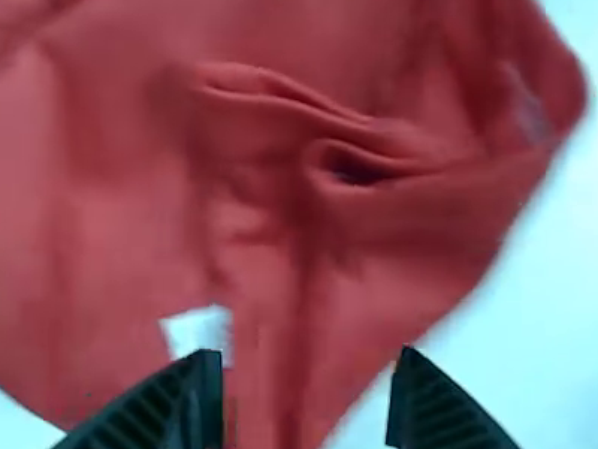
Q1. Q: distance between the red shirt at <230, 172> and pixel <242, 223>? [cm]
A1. They're about 1.5 centimetres apart.

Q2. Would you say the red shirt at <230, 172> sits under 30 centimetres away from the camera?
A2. Yes.

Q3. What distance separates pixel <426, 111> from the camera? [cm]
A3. Somewhere near 18.6 centimetres.

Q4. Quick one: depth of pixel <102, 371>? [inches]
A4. It's 8.0 inches away.

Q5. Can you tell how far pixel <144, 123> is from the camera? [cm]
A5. Maybe 18.7 centimetres.

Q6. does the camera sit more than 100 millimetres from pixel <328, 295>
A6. Yes.

